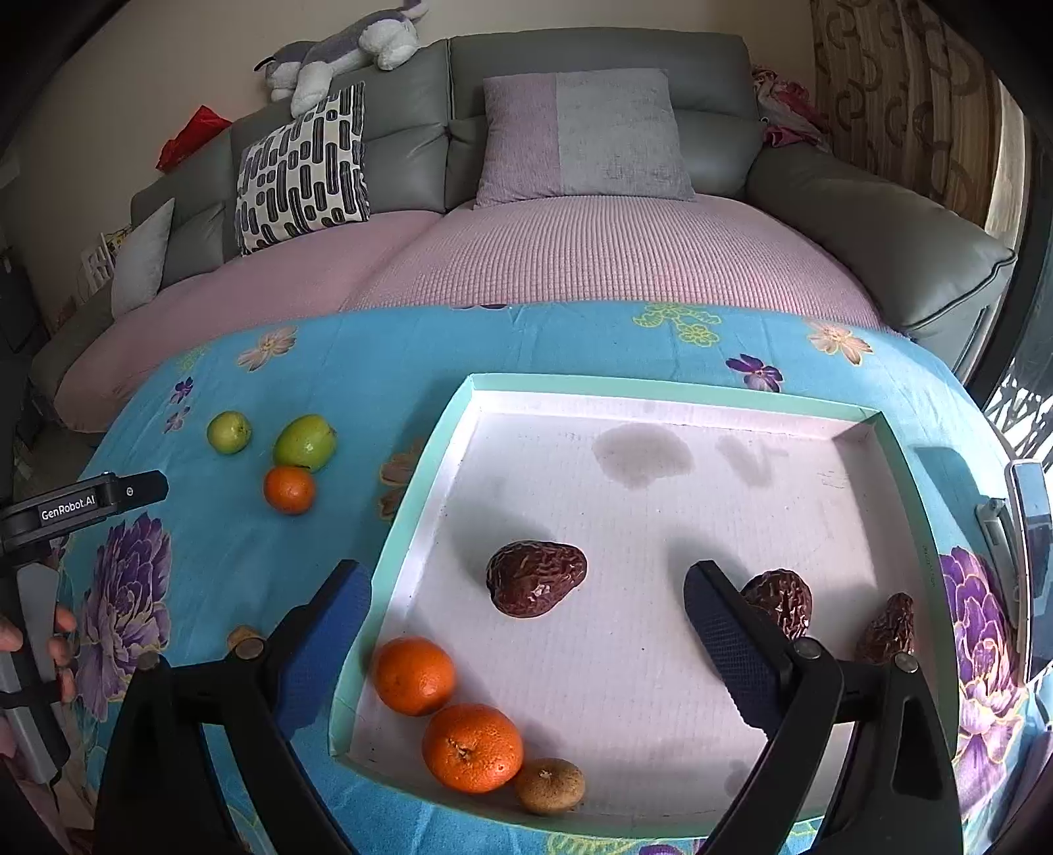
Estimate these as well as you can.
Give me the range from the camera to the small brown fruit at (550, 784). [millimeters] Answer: Around 111mm.
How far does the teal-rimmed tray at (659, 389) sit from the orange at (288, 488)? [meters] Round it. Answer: Around 0.24m.
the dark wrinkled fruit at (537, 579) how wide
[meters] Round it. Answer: Around 0.04m.
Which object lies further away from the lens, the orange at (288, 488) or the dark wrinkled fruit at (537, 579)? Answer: The orange.
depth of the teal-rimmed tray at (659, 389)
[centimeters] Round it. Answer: Around 24cm.
